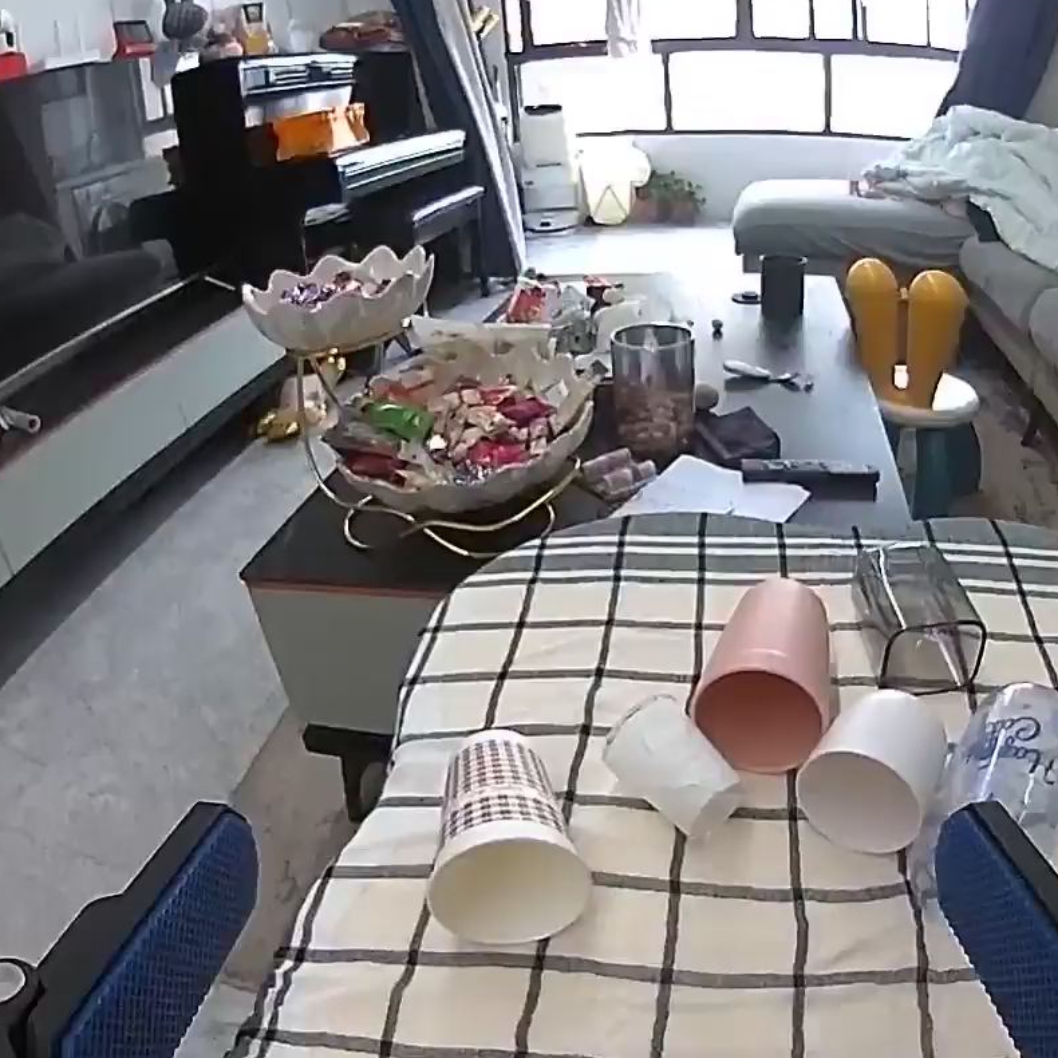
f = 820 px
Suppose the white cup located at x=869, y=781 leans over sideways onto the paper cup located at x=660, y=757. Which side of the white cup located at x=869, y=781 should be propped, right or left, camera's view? left
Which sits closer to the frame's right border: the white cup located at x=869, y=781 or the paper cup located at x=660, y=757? the white cup
